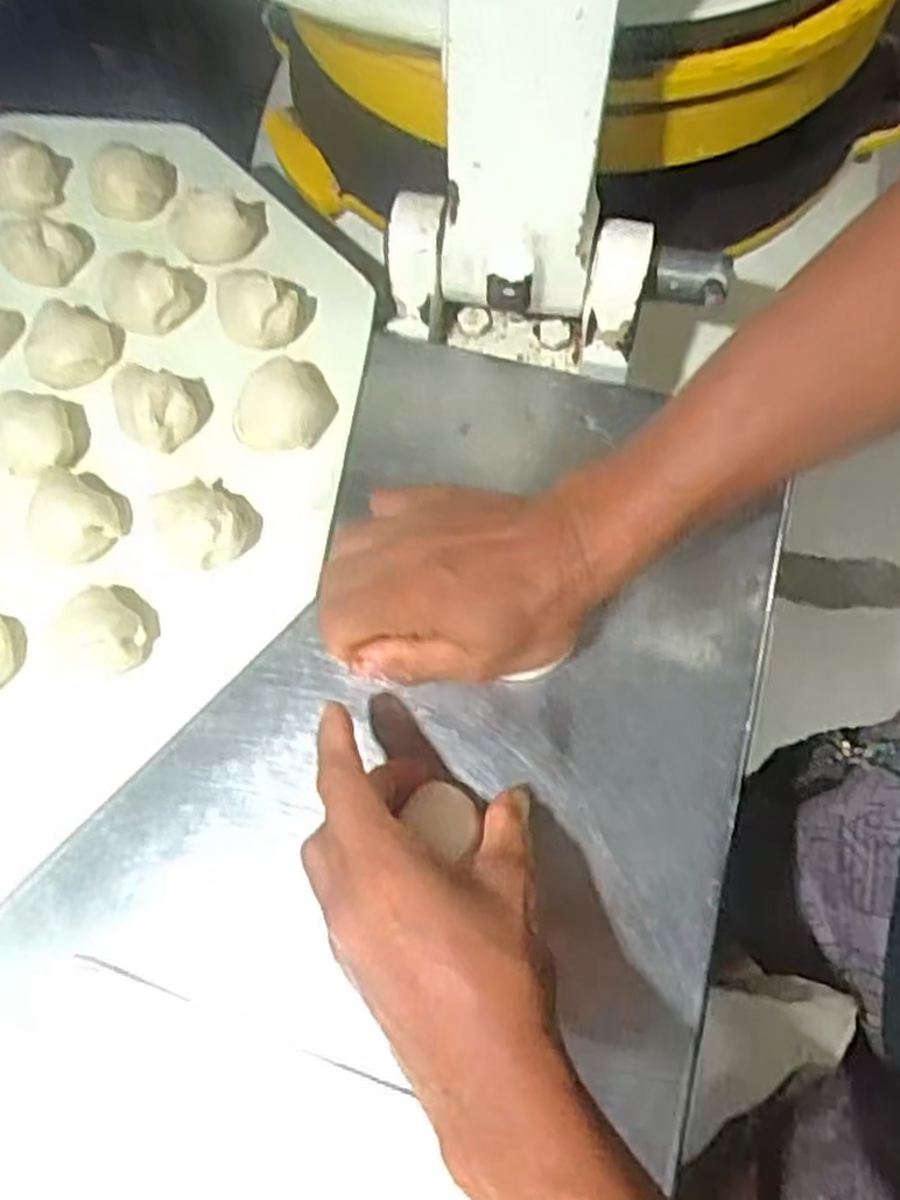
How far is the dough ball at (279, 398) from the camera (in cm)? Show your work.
Edge pixels: (236, 405), (338, 405)
Real span: about 5.5 cm
Apparent span = 338 - 236 = 102 px
Focal length: about 900 px
Distance from the camera = focal length * real span / apparent span = 900 * 5.5 / 102 = 48.5 cm
